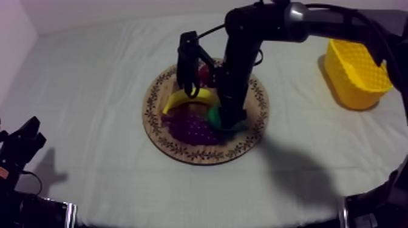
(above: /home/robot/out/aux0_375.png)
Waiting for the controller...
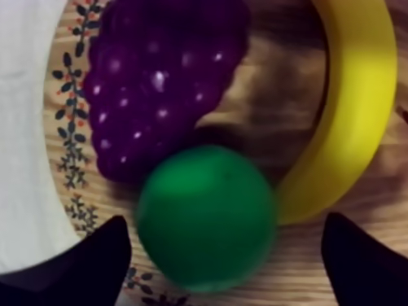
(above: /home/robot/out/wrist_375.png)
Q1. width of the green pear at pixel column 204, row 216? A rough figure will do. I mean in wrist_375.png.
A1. ~2 in

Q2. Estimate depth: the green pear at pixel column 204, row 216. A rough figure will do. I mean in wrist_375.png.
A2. ~4 in

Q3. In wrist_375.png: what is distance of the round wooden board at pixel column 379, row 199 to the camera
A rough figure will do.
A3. ~7 in

